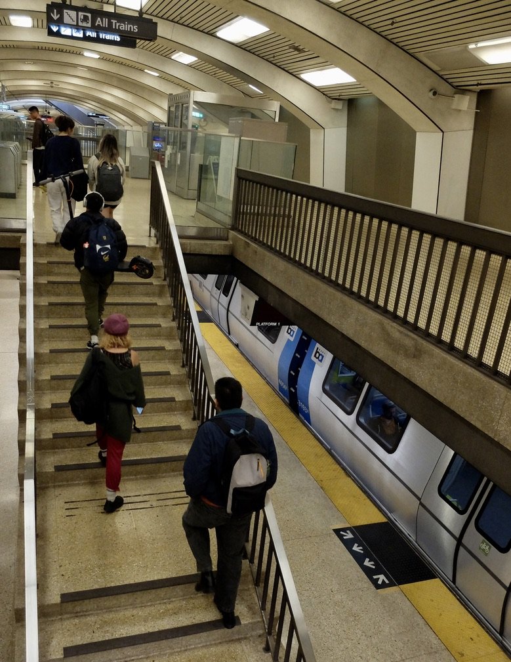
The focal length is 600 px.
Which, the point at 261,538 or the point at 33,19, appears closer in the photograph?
the point at 261,538

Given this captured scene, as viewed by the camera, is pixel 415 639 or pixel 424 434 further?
pixel 424 434

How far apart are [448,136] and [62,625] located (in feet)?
34.5

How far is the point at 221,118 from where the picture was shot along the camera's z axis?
667 inches

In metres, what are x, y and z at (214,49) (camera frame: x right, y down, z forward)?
(-1.10, -7.47, 15.98)

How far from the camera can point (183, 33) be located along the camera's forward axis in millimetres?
15734

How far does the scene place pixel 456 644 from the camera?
552cm

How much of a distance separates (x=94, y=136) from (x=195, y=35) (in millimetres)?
4080

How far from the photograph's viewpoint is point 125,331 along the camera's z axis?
14.1 ft

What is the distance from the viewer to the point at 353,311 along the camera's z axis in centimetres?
575

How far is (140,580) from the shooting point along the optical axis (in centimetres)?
416

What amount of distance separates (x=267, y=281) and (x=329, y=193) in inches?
70.6

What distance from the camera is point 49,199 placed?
6.94m

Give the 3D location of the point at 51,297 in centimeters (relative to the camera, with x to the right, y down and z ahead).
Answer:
(-225, -37, 664)

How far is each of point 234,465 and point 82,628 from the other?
5.08ft

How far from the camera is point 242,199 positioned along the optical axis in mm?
8781

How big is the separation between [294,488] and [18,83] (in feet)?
124

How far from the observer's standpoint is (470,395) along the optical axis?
4.21 meters

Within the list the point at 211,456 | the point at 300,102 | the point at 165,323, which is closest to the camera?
the point at 211,456

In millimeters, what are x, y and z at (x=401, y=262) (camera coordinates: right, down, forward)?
(1367, -641, 5652)

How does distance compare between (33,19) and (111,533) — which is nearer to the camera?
(111,533)

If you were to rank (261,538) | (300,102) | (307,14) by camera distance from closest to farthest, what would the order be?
(261,538)
(307,14)
(300,102)

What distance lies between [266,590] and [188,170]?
7402mm
